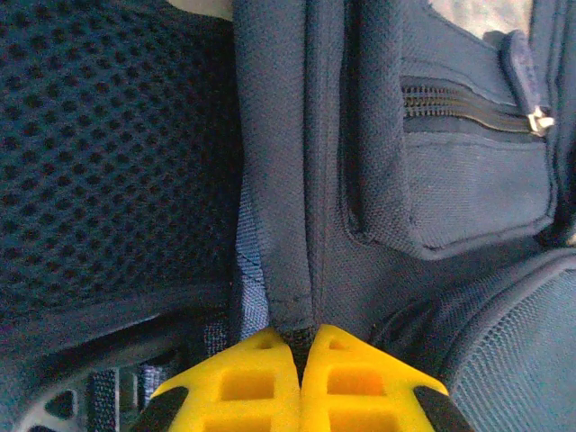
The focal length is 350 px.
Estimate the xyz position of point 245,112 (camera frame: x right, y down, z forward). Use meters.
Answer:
(-0.008, -0.022, 0.073)

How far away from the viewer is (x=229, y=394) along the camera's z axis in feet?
0.231

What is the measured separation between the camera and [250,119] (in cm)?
7.3

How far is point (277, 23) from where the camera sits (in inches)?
2.79

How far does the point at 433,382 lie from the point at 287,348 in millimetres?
30

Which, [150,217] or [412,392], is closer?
[412,392]

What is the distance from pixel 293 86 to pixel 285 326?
52 millimetres

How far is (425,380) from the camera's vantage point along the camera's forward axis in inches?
2.53

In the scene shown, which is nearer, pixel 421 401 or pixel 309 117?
pixel 421 401

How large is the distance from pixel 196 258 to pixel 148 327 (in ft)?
0.072

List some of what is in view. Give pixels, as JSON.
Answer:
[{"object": "backpack", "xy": [432, 208]}]

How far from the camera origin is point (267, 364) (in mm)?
71

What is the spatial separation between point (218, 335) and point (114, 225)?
0.142 ft

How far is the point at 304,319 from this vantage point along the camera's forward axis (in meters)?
0.079

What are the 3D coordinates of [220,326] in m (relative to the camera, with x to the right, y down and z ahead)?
(-0.019, 0.032, 0.103)

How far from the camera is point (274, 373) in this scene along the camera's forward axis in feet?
0.223

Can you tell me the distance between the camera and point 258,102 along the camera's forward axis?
72mm
